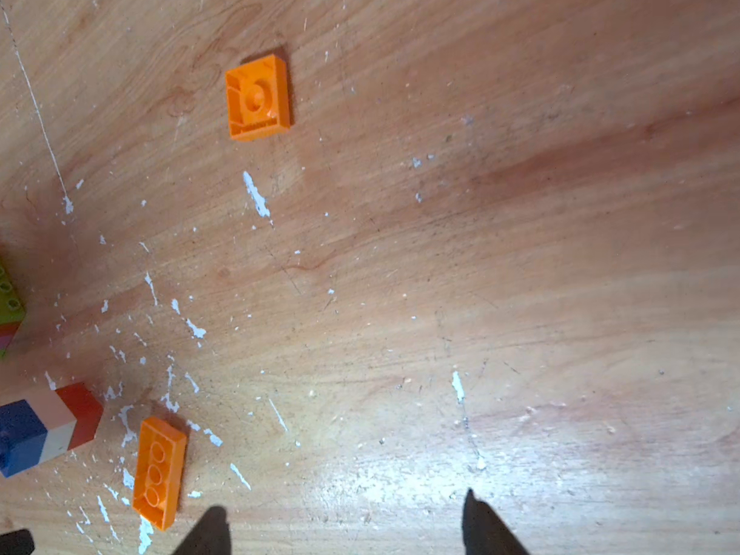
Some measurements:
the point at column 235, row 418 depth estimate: 24.1 centimetres
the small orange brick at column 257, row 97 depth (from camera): 20.5 centimetres
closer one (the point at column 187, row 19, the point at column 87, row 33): the point at column 187, row 19
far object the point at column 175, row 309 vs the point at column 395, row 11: the point at column 175, row 309
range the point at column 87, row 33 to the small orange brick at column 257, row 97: 16.3 centimetres
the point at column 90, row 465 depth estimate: 30.8 centimetres
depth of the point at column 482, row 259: 17.8 centimetres
